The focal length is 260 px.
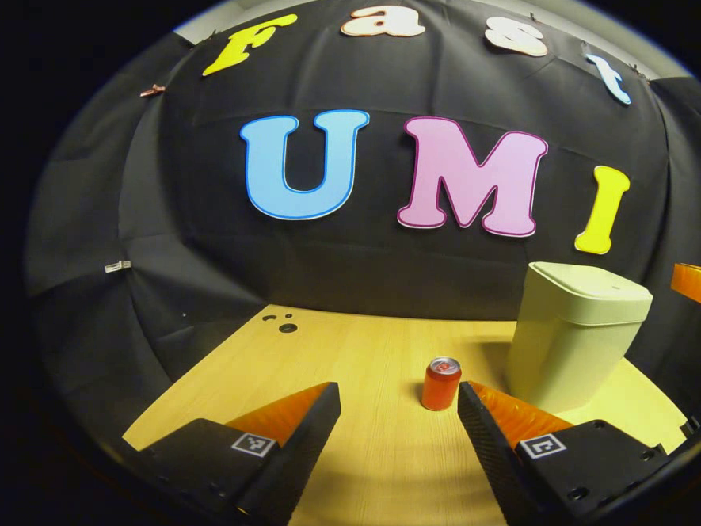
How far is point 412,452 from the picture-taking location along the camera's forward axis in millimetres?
284

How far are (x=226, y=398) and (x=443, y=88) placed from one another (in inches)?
36.00

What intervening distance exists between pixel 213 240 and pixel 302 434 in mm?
765

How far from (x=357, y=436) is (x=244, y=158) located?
75.7 centimetres

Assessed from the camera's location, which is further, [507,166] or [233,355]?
[233,355]

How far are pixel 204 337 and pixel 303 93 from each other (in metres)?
0.899

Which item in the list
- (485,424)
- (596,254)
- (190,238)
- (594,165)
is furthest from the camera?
(190,238)

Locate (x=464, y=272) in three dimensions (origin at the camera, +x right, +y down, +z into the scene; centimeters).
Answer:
(28.7, 2.7, 59.4)

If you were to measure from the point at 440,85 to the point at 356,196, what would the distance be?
388 millimetres

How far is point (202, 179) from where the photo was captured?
0.641 metres

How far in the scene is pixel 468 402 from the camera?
11.3 centimetres

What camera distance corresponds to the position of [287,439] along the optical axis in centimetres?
8.3

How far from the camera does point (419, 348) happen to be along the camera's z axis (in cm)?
58.8

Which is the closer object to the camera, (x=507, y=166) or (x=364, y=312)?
(x=507, y=166)

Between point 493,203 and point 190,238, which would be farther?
point 190,238

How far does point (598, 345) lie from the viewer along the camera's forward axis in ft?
0.711

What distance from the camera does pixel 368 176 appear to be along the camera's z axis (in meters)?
0.573

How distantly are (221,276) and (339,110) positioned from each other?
65.6 centimetres

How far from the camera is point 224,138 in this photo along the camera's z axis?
584 millimetres

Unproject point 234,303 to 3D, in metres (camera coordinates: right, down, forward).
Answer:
(-0.404, 0.150, 0.795)

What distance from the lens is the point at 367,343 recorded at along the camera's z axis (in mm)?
621

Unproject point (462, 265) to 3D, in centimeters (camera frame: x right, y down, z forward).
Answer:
(27.8, 0.6, 59.0)

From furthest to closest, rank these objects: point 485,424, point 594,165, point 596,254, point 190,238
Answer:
point 190,238
point 596,254
point 594,165
point 485,424
